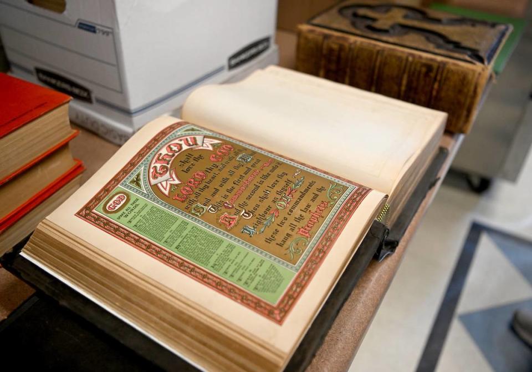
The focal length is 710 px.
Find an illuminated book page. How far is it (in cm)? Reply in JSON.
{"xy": [225, 225], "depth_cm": 75.6}
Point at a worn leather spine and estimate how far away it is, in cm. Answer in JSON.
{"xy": [395, 73], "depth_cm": 110.0}
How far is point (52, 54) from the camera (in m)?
1.008
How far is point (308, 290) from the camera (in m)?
0.702
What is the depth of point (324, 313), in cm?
71.7
